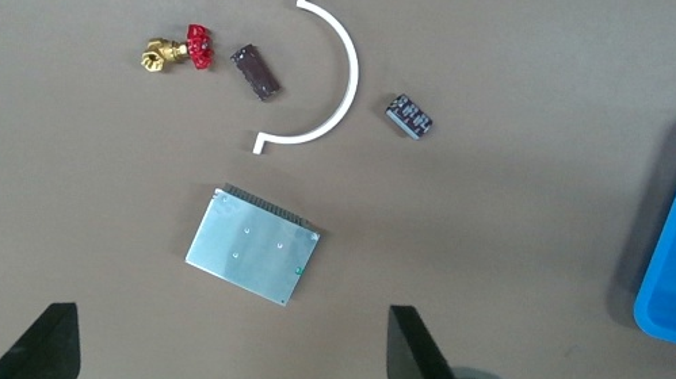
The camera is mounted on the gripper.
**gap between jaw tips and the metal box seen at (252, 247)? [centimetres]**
Close to 44.8 cm.

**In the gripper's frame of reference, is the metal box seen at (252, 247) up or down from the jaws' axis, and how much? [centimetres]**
Shift 10.5 cm down.

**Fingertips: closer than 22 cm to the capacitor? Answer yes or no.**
no

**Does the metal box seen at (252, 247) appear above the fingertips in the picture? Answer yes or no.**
Yes.

